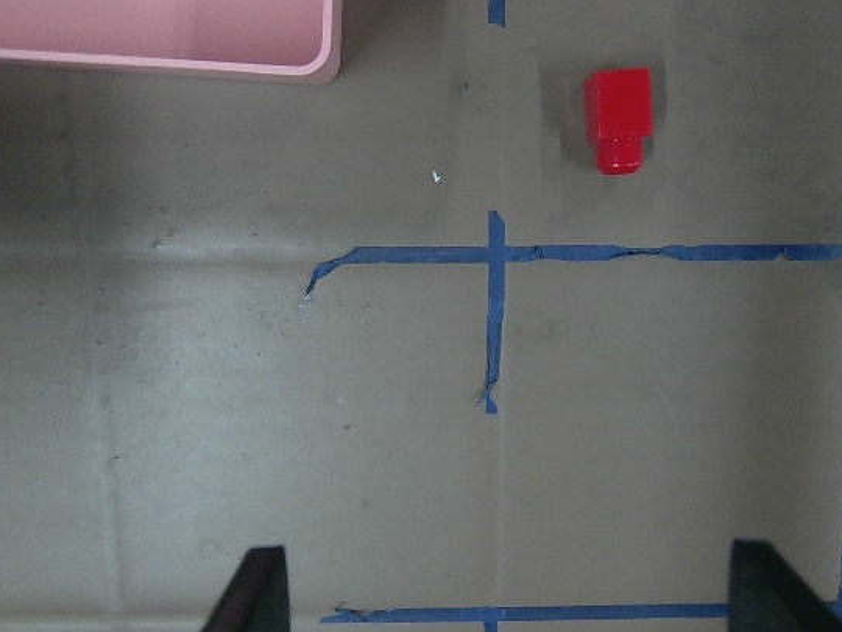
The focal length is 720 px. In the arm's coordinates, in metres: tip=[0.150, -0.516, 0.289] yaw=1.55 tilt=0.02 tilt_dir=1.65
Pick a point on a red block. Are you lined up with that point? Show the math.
Red block: pixel (619, 120)
Spot straight below the gripper: (464, 347)
Gap right in the picture ≈ 0.088 m
Gap up in the picture ≈ 0.134 m
Picture right, in the arm's axes = (cos(yaw), sin(yaw)) = (cos(1.55), sin(1.55)) = (0.021, 1.000)
Picture up, in the arm's axes = (-sin(yaw), cos(yaw)) = (-1.000, 0.021)
Move = gap right × picture right + gap up × picture up = 0.088 × (0.021, 1.000) + 0.134 × (-1.000, 0.021) = (-0.132, 0.091) m
New position = tip + move = (0.150, -0.516) + (-0.132, 0.091) = (0.018, -0.425) m
Distance to move = √((-0.132)² + 0.091²) = 0.160 m
Lined up (within 0.02 m)? 0.160 ≥ 0.02, so no
